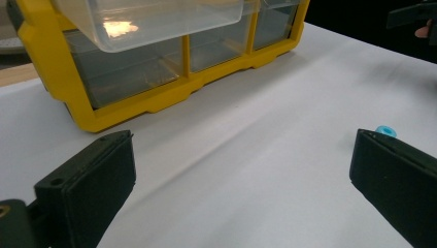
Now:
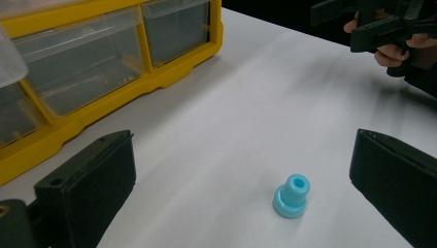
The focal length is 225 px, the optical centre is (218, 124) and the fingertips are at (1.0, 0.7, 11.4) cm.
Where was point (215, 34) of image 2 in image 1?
[296, 33]
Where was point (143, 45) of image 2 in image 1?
[251, 31]
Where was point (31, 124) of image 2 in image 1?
[172, 75]
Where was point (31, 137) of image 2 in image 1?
[174, 83]
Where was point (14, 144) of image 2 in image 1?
[164, 85]
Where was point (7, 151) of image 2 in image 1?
[160, 89]
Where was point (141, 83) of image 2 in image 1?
[242, 60]
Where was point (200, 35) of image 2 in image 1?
[282, 33]
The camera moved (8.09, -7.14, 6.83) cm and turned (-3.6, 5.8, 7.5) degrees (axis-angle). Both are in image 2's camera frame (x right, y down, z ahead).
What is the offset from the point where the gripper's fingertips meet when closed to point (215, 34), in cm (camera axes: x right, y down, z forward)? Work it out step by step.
In image 1: (296, 33)
Lens distortion: small
With the camera's turn undone = (296, 33) rotated by (3.6, -5.8, -7.5) degrees = (260, 11)
Parallax in x = 260 − 215 = 45 px
Pixels from centre = 260 − 218 = 42 px
Depth = (focal length × move right − pixels from centre × move ahead) ÷ parallax = (225 × 8.09 − 42 × 6.83) ÷ 45 = (1820.25 − 286.86) ÷ 45 = 1533.39 ÷ 45 = 34.1 cm
Right of the camera = (x − centre x) × depth ÷ focal length = (215 − 218) × 34.1 ÷ 225 = -0.5 cm
Down from the camera = (y − centre y) × depth ÷ focal length = (34 − 124) × 34.1 ÷ 225 = -13.6 cm
From the fingertips = (right, down, depth) − fingertips = (-0.5, -13.6, 34.1) − (1.0, 0.7, 11.4) = (-1.5, -14.3, 22.7) cm
Is that point where the fingertips would close? no
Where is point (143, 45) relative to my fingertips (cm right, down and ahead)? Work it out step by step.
In image 1: (251, 31)
Lens distortion: small
With the camera's turn undone = (251, 31) rotated by (3.6, -5.8, -7.5) degrees = (215, 13)
Parallax in x = 215 − 143 = 72 px
Pixels from centre = 215 − 218 = -3 px
Depth = (focal length × move right − pixels from centre × move ahead) ÷ parallax = (225 × 8.09 − (-3) × 6.83) ÷ 72 = (1820.25 − (-20.49)) ÷ 72 = 1840.74 ÷ 72 = 25.6 cm
Right of the camera = (x − centre x) × depth ÷ focal length = (143 − 218) × 25.6 ÷ 225 = -8.5 cm
Down from the camera = (y − centre y) × depth ÷ focal length = (45 − 124) × 25.6 ÷ 225 = -9.0 cm
From the fingertips = (right, down, depth) − fingertips = (-8.5, -9.0, 25.6) − (1.0, 0.7, 11.4) = (-9.5, -9.7, 14.2) cm
Is that point where the fingertips would close? no
